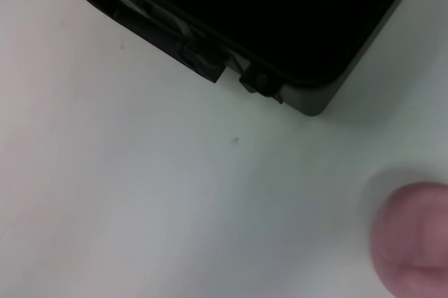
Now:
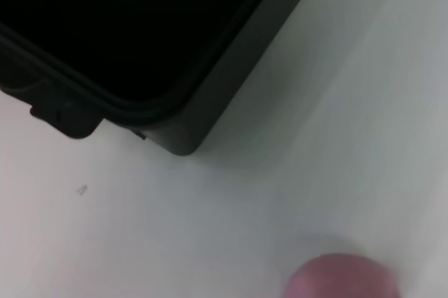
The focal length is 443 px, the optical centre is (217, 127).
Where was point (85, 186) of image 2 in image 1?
[236, 138]
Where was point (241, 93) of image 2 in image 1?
[356, 68]
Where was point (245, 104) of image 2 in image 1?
[359, 77]
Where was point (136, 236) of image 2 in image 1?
[274, 175]
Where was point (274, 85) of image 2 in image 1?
[384, 62]
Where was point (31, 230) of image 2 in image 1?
[199, 168]
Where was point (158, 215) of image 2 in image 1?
[291, 160]
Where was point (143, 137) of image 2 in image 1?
[281, 102]
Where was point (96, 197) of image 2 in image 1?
[244, 146]
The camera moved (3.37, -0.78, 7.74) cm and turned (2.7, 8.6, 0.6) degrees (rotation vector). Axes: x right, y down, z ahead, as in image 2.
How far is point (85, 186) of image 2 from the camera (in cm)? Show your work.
Match in image 1: (236, 138)
Lens distortion: small
Without the rotation = (236, 138) rotated by (-2.7, -8.6, -0.6) degrees = (169, 159)
Disparity in x = 169 - 85 = 84 px
Pixels from centre = 169 - 217 = -48 px
Depth = (focal length * move right - pixels from centre * move ahead) / disparity = (443 * 3.37 - (-48) * 7.74) / 84 = (1492.91 - (-371.52)) / 84 = 1864.43 / 84 = 22.2 cm
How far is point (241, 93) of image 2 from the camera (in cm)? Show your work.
Match in image 1: (356, 68)
Lens distortion: small
Without the rotation = (356, 68) rotated by (-2.7, -8.6, -0.6) degrees = (285, 90)
Disparity in x = 285 - 241 = 44 px
Pixels from centre = 285 - 217 = 68 px
Depth = (focal length * move right - pixels from centre * move ahead) / disparity = (443 * 3.37 - 68 * 7.74) / 44 = (1492.91 - 526.32) / 44 = 966.59 / 44 = 22.0 cm
